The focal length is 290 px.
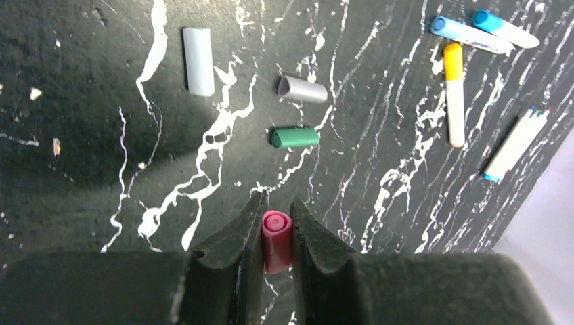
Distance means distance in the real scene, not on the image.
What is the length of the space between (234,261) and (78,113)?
0.11 metres

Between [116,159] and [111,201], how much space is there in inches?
0.97

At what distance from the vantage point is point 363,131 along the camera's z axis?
0.23 metres

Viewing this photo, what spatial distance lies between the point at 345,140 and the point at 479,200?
0.36 m

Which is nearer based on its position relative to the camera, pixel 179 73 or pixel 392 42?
pixel 179 73

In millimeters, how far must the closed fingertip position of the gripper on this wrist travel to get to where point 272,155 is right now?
54

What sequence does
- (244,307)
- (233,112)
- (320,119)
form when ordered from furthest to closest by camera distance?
(320,119), (233,112), (244,307)

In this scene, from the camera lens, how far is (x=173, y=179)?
0.17m

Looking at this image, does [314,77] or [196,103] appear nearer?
[196,103]

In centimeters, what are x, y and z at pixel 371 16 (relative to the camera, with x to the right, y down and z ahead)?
(5.7, -9.5, 18.6)

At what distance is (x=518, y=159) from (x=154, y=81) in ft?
1.85

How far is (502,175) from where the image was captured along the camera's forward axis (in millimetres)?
429

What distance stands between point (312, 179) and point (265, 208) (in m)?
0.11

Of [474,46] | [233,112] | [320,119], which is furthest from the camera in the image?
[474,46]

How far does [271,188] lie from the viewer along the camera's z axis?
8.25 inches

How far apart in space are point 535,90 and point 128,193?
0.49m

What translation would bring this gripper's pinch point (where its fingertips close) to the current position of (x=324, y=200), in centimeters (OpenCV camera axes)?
(3.8, 1.1, 10.0)

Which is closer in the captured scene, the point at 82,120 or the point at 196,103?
the point at 82,120

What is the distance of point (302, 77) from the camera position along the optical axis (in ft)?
0.59

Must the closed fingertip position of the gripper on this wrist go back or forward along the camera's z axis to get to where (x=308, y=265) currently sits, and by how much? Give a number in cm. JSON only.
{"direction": "back", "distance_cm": 8.0}

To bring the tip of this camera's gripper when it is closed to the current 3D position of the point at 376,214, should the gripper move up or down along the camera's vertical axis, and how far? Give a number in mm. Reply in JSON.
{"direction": "down", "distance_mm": 33}

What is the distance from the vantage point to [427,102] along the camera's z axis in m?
0.26

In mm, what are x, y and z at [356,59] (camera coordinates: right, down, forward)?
(50, -71, 196)

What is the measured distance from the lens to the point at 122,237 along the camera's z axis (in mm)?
166

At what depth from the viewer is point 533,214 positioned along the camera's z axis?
0.63 metres

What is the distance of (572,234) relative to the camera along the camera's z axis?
1.940 ft

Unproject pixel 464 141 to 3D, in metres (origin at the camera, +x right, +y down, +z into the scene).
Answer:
(0.214, -0.028, 0.339)
